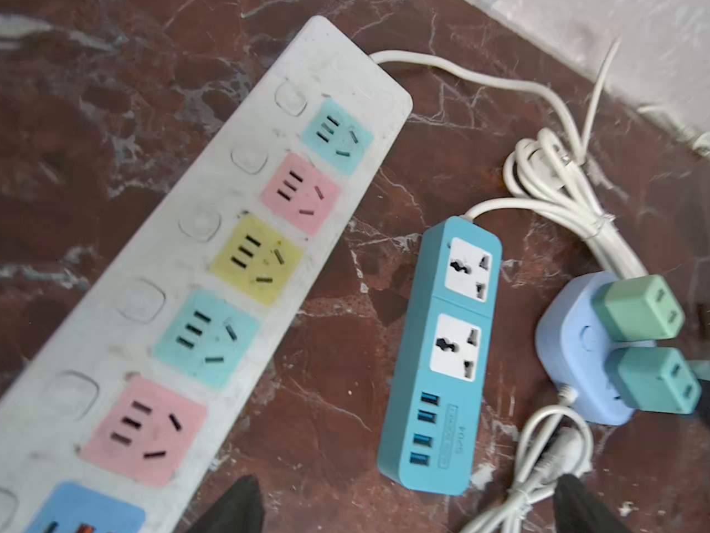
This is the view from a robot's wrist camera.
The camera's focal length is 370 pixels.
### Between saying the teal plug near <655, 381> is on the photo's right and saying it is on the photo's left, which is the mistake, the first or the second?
The second

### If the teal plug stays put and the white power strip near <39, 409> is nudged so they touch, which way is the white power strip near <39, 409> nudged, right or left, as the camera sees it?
Right

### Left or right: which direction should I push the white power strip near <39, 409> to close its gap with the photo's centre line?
Right

